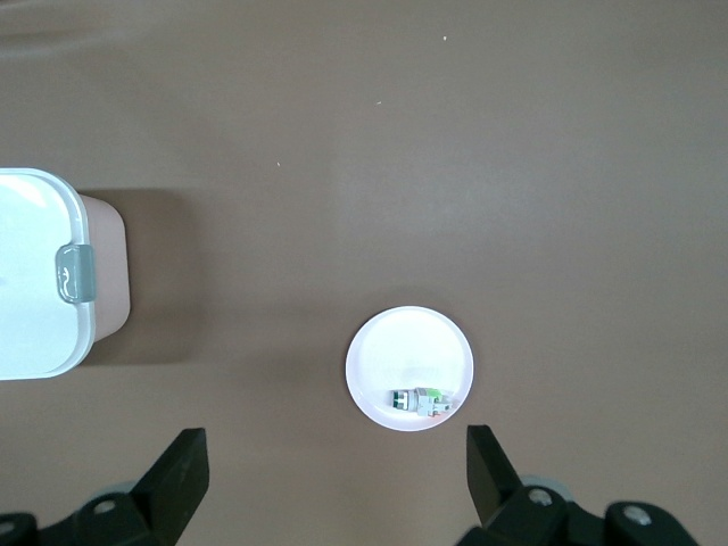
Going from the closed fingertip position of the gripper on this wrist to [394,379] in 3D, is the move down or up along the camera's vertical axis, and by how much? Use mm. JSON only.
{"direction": "down", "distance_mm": 94}

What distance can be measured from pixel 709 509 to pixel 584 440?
0.721 ft

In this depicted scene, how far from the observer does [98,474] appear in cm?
66.3

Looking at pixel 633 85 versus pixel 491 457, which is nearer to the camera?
pixel 491 457

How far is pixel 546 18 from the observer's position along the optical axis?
1.995 feet

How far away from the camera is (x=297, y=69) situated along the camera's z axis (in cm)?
61.5

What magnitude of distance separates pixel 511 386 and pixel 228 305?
0.43 m

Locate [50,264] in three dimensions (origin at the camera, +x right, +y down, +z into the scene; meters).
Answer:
(-0.351, -0.012, 0.485)

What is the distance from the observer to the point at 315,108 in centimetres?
61.9

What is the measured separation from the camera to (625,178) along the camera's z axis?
24.64 inches

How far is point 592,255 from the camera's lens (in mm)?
635

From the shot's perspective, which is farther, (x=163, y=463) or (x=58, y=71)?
(x=58, y=71)

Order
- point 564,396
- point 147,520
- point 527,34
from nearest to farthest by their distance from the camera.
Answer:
point 147,520 < point 527,34 < point 564,396

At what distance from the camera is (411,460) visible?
66.0cm

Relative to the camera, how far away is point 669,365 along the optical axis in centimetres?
64.6

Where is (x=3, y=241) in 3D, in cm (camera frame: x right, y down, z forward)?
(-40.2, -3.7, 48.3)

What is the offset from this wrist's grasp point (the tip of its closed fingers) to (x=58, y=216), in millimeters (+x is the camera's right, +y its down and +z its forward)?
(-328, -124, 316)

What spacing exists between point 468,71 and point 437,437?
0.53 metres

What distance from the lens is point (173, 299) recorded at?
2.106 feet

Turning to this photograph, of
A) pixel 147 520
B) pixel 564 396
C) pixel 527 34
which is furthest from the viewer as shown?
pixel 564 396

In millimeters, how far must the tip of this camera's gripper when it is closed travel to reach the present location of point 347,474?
554

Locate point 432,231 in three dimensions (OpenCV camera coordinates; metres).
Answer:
(0.095, -0.062, 0.633)

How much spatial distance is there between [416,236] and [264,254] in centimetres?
22.1

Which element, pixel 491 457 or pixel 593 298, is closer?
pixel 491 457

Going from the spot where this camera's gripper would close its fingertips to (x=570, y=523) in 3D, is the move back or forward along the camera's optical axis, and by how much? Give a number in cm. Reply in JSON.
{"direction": "back", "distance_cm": 6.6}

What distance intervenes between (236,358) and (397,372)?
239mm

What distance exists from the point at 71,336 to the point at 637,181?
0.76m
